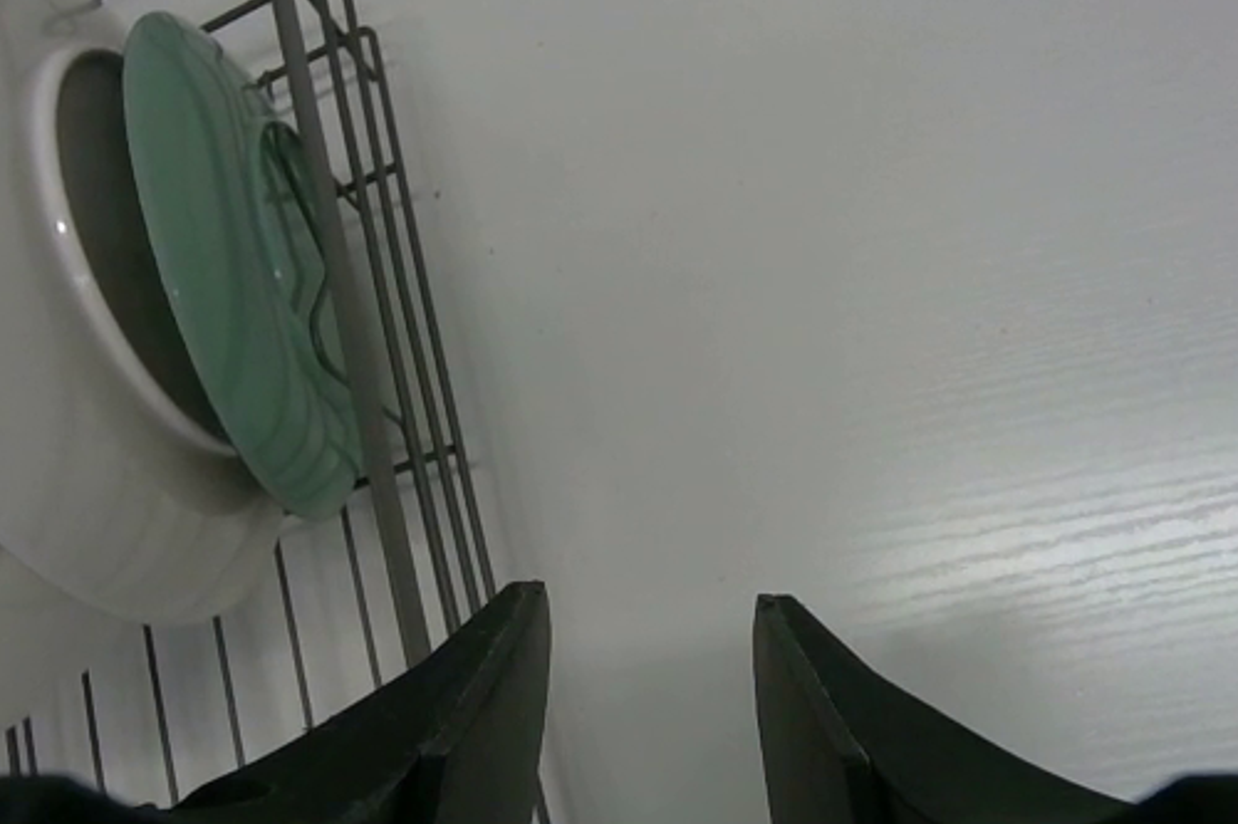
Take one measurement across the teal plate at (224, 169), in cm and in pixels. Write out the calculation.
True size ≈ 13.5 cm
Edge pixels: (193, 28), (289, 511)
Apparent size = √((289 − 193)² + (511 − 28)²) = 492 px
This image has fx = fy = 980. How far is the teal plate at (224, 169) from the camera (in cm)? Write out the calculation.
Distance from the camera = focal length × true size / apparent size = 980 × 13.5 / 492 = 26.9 cm
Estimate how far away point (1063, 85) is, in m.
0.306
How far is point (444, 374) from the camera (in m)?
0.349
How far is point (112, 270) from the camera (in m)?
0.226
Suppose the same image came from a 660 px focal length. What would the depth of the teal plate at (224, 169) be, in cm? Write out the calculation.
Distance from the camera = focal length × true size / apparent size = 660 × 13.5 / 492 = 18.1 cm
